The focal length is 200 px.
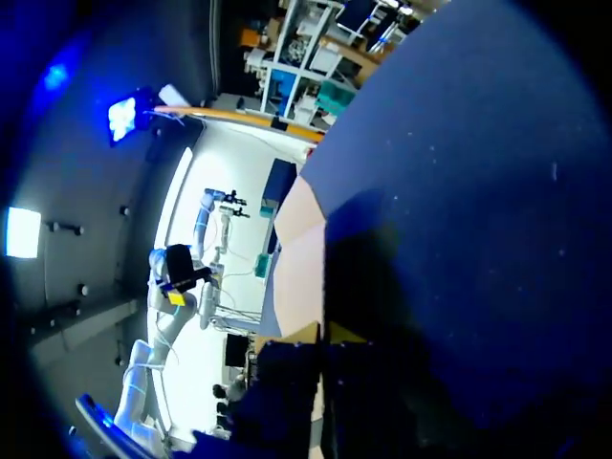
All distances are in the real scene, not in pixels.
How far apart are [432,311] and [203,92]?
406.2 cm

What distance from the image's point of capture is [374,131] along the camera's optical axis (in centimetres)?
18.0

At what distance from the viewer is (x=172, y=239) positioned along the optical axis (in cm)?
268.7

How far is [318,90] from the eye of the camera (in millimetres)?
2056

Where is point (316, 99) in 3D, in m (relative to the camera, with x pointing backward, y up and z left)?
(-2.032, 1.830, 0.040)

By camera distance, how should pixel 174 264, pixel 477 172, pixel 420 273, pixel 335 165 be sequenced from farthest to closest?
pixel 174 264, pixel 335 165, pixel 420 273, pixel 477 172

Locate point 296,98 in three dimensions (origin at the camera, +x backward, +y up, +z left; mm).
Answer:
(-2512, 2323, 367)

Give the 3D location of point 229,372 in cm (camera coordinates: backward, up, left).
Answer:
(-270.4, -219.4, 156.1)

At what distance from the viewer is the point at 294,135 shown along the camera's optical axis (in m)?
3.18

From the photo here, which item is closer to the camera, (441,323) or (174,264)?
(441,323)

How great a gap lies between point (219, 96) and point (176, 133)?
1.05 meters

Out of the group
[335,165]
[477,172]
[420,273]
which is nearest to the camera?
[477,172]

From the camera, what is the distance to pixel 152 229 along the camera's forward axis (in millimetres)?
2490

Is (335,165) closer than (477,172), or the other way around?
(477,172)

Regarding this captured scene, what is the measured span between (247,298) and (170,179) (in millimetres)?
2448

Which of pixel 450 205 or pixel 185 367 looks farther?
pixel 185 367

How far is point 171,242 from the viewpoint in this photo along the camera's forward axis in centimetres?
267.9

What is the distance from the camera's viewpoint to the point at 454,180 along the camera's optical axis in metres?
0.08

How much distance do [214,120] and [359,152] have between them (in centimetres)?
379.4

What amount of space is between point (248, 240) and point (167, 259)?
2.83 m

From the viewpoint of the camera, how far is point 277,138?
3236 millimetres

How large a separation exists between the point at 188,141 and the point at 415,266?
156.83 inches

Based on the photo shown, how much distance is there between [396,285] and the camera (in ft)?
0.35
